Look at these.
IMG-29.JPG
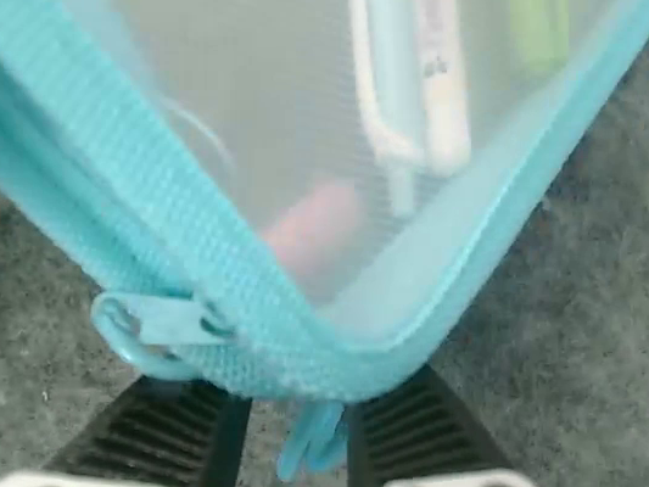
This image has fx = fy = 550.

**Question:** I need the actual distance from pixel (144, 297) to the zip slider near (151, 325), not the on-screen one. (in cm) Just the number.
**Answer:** 0.5

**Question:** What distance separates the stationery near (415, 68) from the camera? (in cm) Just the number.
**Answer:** 17.2

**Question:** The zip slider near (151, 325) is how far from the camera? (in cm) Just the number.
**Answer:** 9.2

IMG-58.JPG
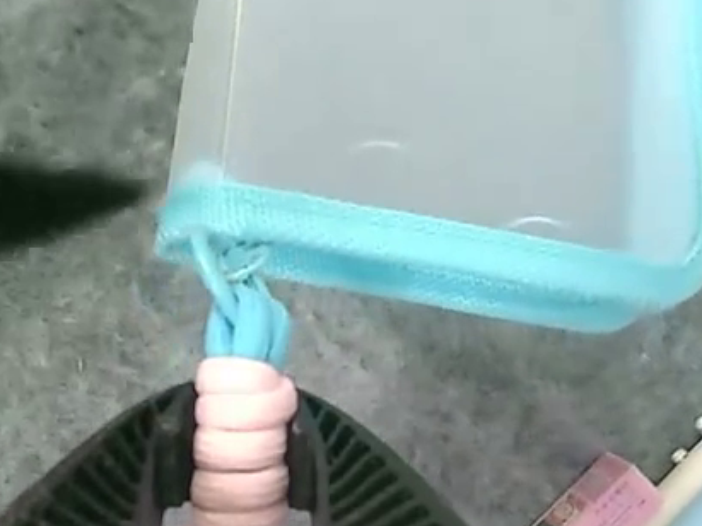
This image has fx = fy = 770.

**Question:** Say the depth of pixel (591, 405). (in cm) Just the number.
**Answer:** 24.9

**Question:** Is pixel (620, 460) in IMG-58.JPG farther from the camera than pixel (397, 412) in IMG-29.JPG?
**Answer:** Yes.

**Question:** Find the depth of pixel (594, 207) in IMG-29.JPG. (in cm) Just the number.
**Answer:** 17.7

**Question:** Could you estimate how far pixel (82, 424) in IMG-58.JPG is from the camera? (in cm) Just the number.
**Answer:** 22.2

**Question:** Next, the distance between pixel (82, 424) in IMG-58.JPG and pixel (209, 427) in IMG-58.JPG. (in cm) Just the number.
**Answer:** 11.4

